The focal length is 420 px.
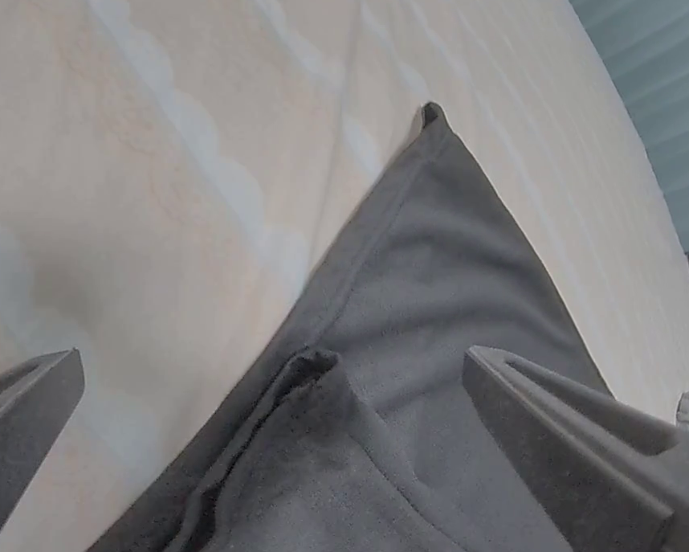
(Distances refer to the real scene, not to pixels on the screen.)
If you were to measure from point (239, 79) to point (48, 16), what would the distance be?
0.249 feet

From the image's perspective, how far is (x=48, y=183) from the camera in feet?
0.316

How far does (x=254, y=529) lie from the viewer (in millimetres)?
126

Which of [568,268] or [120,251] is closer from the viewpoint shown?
[120,251]

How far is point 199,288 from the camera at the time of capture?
0.127m

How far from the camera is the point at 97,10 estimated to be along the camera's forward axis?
0.349 ft

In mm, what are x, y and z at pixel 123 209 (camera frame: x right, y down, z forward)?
(-65, -17, 112)

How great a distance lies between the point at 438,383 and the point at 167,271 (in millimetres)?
130

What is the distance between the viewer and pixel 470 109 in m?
0.281

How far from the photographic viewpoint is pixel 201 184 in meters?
0.131

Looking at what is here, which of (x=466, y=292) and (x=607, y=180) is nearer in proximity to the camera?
(x=466, y=292)

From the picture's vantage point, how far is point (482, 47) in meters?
0.334

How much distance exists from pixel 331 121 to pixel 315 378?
0.354 feet

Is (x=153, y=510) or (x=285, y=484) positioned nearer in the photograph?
(x=153, y=510)

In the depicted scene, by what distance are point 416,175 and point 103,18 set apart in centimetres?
15.8

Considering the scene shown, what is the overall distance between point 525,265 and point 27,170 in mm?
276

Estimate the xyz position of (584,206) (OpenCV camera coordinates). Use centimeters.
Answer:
(26.5, -6.3, 43.3)

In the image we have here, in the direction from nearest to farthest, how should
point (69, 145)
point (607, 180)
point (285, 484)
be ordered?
1. point (69, 145)
2. point (285, 484)
3. point (607, 180)

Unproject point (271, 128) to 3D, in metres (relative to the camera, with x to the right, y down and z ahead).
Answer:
(-0.028, -0.057, 0.154)

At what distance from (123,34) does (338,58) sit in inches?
4.33

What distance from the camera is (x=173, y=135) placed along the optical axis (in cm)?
12.5

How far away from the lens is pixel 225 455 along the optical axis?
119 millimetres

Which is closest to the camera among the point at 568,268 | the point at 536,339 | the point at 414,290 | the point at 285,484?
the point at 285,484
